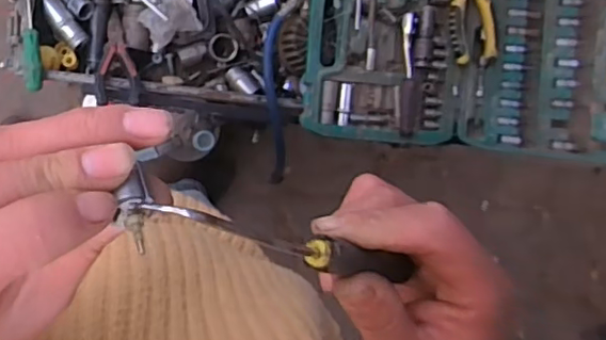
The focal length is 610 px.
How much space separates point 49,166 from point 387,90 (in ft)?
2.063

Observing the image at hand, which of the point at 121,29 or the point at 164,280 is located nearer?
the point at 164,280

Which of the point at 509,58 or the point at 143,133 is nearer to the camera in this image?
the point at 143,133

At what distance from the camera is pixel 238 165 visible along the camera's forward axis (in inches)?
57.06

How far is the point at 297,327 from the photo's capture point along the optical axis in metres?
0.357

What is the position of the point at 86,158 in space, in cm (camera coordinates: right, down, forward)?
(-6.1, -0.3, 16.4)

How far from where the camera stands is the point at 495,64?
77.4cm

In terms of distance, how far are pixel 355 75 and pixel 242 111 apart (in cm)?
13.9

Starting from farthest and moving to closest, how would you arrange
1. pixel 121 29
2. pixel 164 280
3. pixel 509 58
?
pixel 509 58 > pixel 121 29 > pixel 164 280

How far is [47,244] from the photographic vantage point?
14.4 cm

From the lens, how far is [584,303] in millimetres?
1940

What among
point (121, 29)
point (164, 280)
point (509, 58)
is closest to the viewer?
point (164, 280)

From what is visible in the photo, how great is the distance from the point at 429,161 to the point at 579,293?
2.350 feet

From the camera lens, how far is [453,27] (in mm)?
753

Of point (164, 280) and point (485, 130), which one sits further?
point (485, 130)

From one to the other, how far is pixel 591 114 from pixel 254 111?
0.378 metres

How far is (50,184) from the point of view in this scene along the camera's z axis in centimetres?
15.6

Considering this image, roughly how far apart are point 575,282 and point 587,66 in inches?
50.11

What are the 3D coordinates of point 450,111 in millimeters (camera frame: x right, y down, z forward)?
(167, -74, 780)

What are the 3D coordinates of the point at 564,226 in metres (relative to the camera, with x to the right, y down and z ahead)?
(0.637, 0.128, 1.778)

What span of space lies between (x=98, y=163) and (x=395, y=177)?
1.359m

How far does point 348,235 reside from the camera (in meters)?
0.252

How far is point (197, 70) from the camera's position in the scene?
76.6 centimetres
